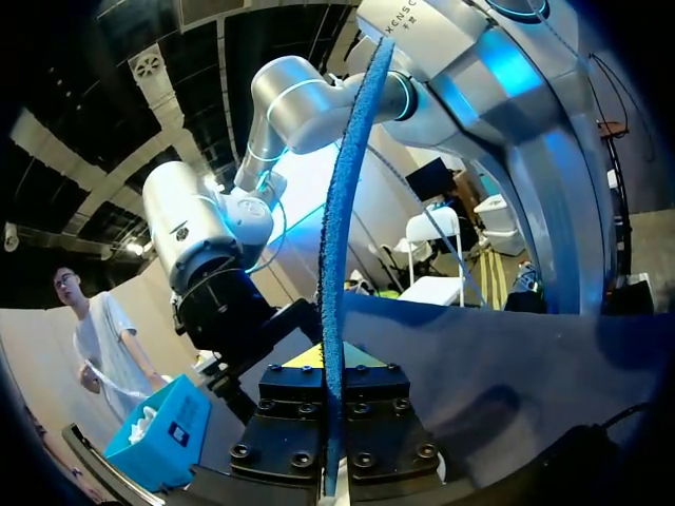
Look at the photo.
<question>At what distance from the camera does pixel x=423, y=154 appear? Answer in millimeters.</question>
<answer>2582</answer>
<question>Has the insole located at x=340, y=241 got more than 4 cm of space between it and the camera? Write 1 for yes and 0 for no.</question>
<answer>1</answer>
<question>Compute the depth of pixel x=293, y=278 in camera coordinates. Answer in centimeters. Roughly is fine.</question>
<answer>225</answer>
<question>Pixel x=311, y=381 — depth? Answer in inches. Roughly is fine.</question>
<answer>3</answer>
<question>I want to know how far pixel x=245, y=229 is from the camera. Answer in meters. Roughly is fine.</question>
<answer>0.30</answer>
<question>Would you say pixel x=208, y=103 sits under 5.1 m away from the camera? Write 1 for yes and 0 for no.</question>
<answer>1</answer>
